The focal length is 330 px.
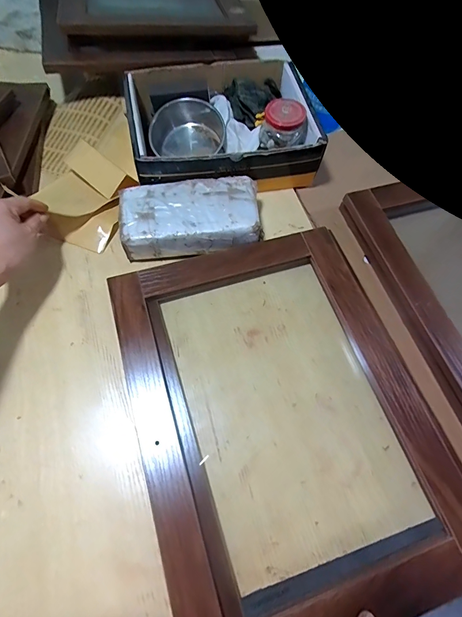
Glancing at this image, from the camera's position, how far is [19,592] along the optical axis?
35.0 cm

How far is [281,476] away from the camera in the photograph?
0.404m

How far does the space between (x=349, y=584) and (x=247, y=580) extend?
4.16 inches

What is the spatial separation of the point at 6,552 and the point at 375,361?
49.0 centimetres

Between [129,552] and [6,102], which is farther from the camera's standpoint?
[6,102]

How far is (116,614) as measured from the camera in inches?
13.52

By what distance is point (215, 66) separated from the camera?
1.963 ft

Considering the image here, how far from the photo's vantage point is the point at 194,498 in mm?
379

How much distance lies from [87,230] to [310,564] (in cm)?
55.3

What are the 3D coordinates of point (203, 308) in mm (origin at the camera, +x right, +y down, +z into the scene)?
(-42, 1, 498)

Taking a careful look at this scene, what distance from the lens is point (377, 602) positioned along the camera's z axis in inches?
12.99

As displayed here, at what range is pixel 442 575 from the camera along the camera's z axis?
1.125 feet

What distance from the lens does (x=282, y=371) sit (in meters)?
0.462

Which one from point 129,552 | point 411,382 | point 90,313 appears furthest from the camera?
point 90,313

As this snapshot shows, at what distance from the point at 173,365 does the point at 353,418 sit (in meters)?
0.249

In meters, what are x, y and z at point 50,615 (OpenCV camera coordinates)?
(-0.187, 0.318, 0.342)

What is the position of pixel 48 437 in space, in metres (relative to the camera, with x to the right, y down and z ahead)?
(-0.229, 0.162, 0.415)

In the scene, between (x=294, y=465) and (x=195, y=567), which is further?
(x=294, y=465)

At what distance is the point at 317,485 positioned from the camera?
0.401 metres

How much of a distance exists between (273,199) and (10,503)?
577mm

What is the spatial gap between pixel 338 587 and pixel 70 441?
0.340 m

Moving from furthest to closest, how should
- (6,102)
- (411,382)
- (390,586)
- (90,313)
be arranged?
1. (6,102)
2. (90,313)
3. (411,382)
4. (390,586)

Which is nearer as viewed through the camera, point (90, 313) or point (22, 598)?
point (22, 598)
